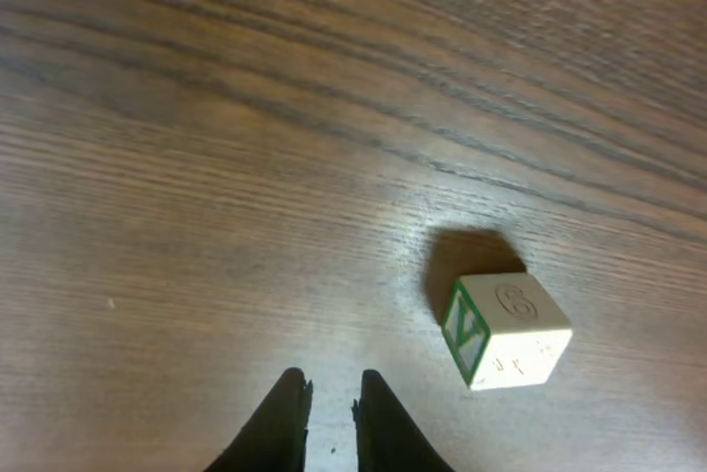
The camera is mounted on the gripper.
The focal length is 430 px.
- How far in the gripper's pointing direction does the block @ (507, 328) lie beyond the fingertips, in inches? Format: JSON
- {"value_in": 1.6}
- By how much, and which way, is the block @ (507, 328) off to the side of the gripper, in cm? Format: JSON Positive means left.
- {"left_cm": -5.7}
